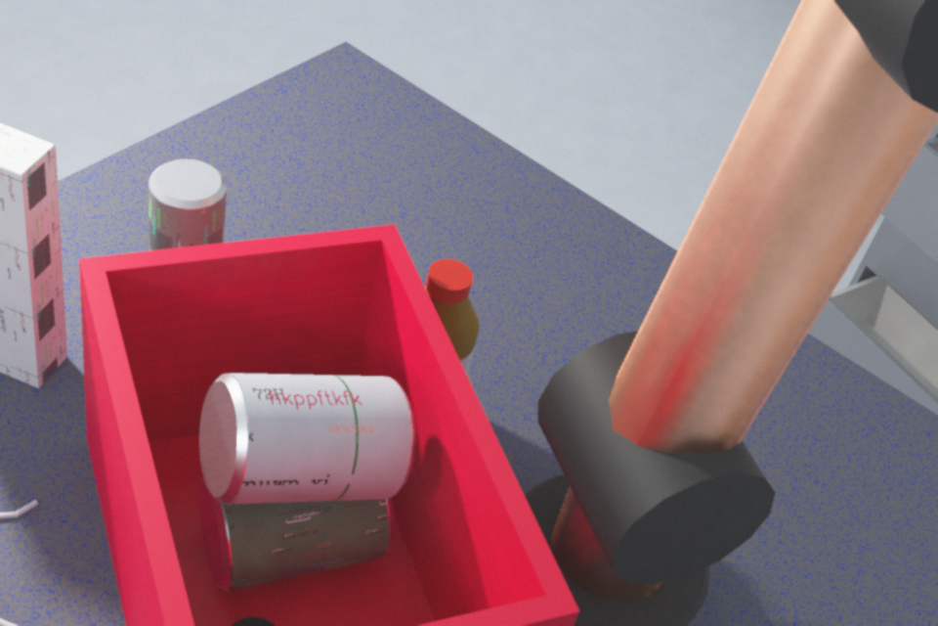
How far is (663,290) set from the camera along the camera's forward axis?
69.1 cm

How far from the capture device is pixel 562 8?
123.08 inches

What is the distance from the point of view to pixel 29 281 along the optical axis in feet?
2.720

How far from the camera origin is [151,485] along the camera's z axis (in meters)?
0.655

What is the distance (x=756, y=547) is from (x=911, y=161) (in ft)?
1.291

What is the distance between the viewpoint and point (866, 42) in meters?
0.546

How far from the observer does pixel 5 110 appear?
2.471 metres

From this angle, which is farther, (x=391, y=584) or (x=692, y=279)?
(x=391, y=584)

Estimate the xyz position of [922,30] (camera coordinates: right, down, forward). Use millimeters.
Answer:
(180, -112, 505)

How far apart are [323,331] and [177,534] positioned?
0.164m

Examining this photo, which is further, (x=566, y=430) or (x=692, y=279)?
(x=566, y=430)

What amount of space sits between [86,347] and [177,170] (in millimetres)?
160

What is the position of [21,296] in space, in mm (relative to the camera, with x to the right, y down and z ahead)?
(-295, -11, 842)

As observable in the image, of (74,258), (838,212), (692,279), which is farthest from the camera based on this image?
(74,258)

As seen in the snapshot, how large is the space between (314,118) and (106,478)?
0.500 metres

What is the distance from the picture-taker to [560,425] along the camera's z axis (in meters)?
0.775

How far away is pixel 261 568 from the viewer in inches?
30.55

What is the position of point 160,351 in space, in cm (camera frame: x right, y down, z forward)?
(-19.9, 2.5, 82.2)

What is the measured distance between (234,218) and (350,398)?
1.227 feet

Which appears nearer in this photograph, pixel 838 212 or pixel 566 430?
pixel 838 212

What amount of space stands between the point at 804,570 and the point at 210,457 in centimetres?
43.7

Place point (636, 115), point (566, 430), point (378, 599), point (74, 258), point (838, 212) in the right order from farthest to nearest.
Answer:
point (636, 115) → point (74, 258) → point (378, 599) → point (566, 430) → point (838, 212)

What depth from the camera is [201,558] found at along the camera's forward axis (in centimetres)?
82.4
